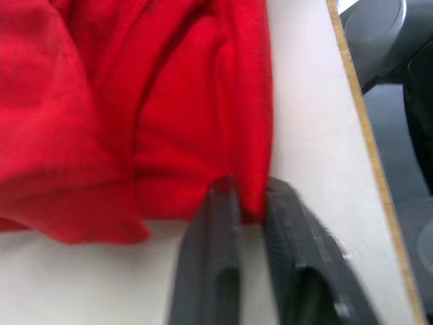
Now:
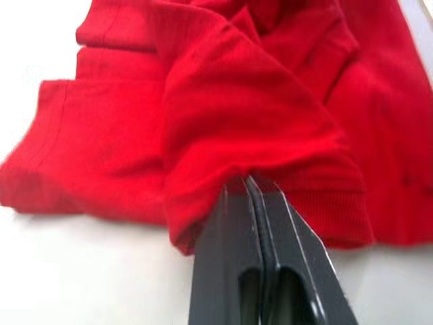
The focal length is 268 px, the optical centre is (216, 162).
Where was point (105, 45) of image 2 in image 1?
out of view
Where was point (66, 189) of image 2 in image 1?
out of view
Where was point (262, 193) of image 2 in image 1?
on the gripper
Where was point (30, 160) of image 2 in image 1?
out of view
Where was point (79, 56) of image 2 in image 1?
out of view
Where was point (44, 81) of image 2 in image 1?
out of view
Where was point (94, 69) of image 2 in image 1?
out of view
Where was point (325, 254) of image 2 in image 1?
on the gripper
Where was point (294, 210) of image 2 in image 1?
on the gripper
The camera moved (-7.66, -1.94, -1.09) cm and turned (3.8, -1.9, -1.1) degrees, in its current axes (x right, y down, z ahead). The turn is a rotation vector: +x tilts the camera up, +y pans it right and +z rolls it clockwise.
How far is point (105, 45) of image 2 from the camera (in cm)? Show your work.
Match in image 1: out of view, so can't triangulate
Depth by eye ≈ 17.0 cm
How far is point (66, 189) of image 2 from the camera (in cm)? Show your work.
Match in image 1: out of view, so can't triangulate
Depth by eye ≈ 12.4 cm
